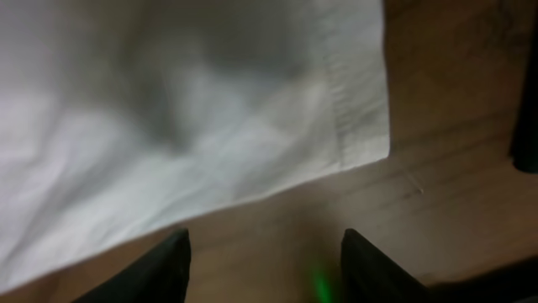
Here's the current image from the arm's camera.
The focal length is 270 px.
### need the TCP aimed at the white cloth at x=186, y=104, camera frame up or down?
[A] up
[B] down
[A]

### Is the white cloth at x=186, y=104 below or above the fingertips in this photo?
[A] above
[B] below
[A]

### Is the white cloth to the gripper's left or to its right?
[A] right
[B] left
[B]

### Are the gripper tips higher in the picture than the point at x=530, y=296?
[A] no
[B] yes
[B]

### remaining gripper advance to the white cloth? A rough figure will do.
3 centimetres

